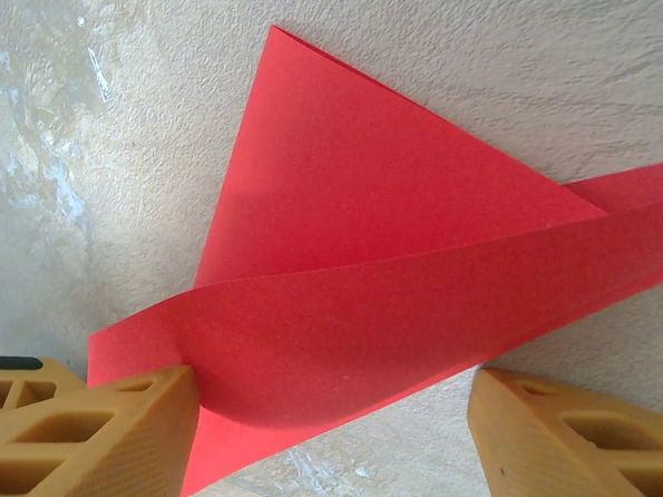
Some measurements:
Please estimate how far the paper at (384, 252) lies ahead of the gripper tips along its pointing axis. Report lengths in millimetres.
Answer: 6 mm
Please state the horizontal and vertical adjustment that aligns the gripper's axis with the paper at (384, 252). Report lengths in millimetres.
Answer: right by 9 mm / up by 30 mm
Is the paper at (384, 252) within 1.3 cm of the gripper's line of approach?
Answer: no
